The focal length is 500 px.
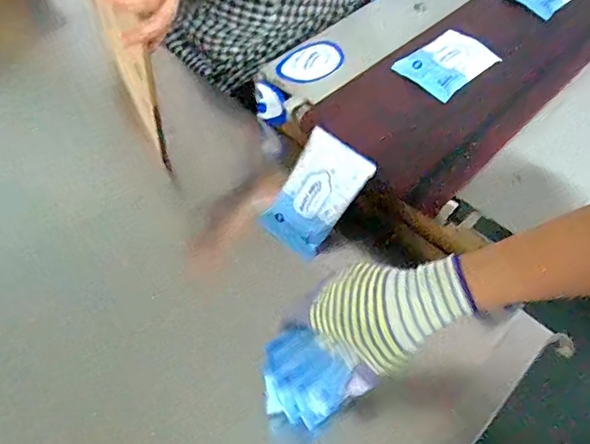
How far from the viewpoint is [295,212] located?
1.956 feet

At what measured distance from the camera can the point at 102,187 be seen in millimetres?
1304

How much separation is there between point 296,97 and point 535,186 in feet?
1.051

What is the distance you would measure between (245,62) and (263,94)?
0.249 m

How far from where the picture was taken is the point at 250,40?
0.932 metres

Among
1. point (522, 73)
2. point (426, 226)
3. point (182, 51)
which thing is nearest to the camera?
point (426, 226)

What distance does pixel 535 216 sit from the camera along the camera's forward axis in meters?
0.614

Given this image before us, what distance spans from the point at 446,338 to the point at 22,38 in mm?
1159

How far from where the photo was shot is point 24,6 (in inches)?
47.32

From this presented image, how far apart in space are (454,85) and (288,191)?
0.265 meters

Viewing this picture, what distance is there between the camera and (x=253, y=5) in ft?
3.016

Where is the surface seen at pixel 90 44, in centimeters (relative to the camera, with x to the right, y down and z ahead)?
(-49.0, -42.5, 130.5)

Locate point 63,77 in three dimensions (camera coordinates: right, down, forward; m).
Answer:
(-0.551, -0.342, 1.290)

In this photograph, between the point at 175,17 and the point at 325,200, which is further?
the point at 175,17

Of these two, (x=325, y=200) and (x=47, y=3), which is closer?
(x=325, y=200)

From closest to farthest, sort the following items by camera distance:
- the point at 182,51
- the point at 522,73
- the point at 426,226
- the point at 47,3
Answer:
the point at 426,226 < the point at 522,73 < the point at 182,51 < the point at 47,3

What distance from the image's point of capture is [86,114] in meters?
1.327

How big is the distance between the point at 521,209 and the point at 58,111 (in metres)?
1.129

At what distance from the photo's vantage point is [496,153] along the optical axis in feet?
2.078

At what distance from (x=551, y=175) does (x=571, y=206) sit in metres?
0.044

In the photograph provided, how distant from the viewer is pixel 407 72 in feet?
2.228

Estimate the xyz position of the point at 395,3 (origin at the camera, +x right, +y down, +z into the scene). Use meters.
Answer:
(0.199, -0.418, 0.990)

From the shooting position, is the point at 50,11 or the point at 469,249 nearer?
the point at 469,249
